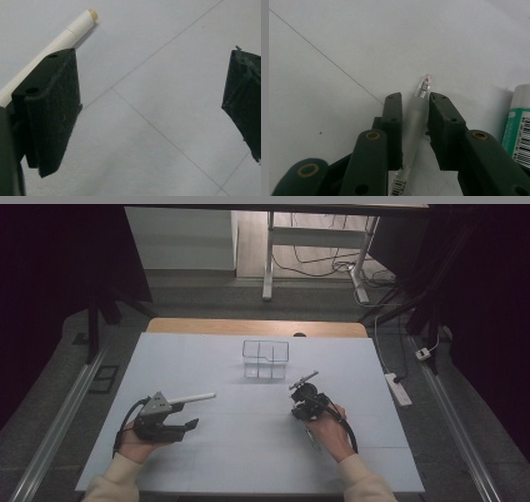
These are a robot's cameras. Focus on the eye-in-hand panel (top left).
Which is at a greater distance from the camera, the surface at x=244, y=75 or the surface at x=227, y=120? surface at x=227, y=120
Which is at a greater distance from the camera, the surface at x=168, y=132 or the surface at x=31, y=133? surface at x=168, y=132
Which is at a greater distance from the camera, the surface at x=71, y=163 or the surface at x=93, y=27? surface at x=93, y=27
